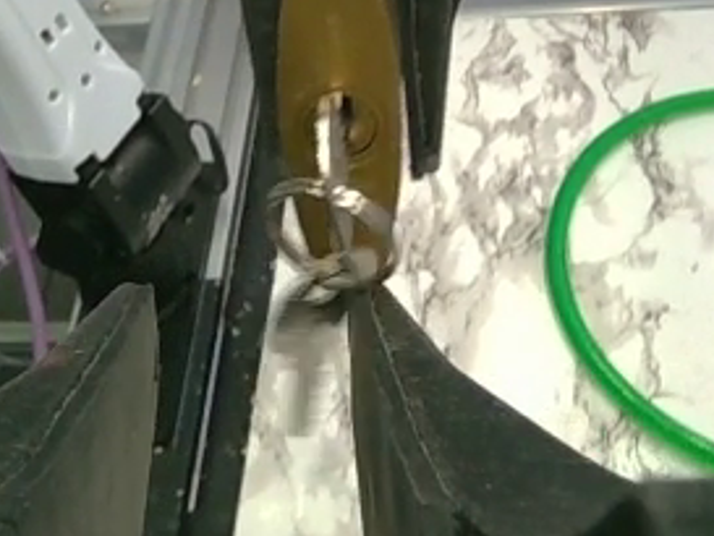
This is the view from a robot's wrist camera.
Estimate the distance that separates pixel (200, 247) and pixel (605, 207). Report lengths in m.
About 0.241 m
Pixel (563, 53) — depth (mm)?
About 698 mm
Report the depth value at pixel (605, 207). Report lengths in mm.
About 616 mm
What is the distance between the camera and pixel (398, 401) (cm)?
About 9.9 cm
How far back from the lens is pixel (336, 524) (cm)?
About 52.0 cm
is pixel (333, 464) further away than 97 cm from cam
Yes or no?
No
